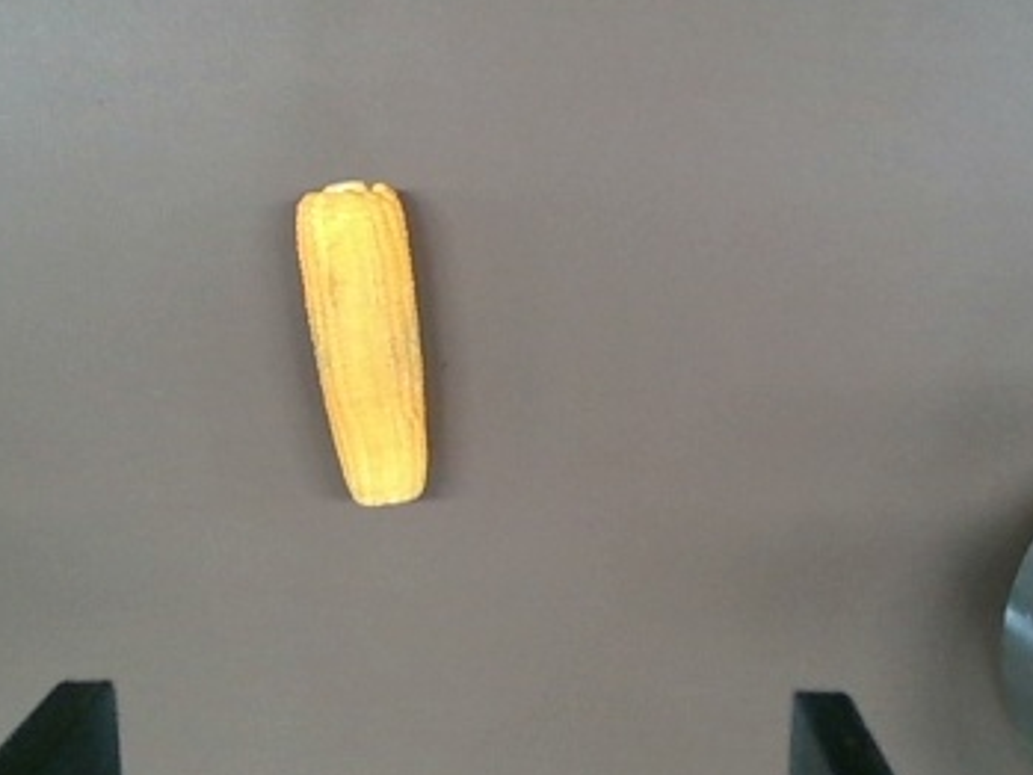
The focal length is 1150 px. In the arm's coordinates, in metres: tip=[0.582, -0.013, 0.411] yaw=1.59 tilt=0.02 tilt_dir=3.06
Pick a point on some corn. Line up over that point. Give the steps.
Corn: pixel (350, 223)
Spot straight below the gripper: (509, 343)
Gap right in the picture ≈ -0.071 m
Gap up in the picture ≈ 0.062 m
Picture right, in the arm's axes = (cos(yaw), sin(yaw)) = (cos(1.59), sin(1.59)) = (-0.019, 1.000)
Picture up, in the arm's axes = (-sin(yaw), cos(yaw)) = (-1.000, -0.019)
Move = gap right × picture right + gap up × picture up = -0.071 × (-0.019, 1.000) + 0.062 × (-1.000, -0.019) = (-0.061, -0.072) m
Goal = tip + move = (0.582, -0.013) + (-0.061, -0.072) = (0.521, -0.085) m
Length of the move = √((-0.061)² + (-0.072)²) = 0.094 m
Lined up to begin with (within 0.02 m)? 0.094 ≥ 0.02, so no
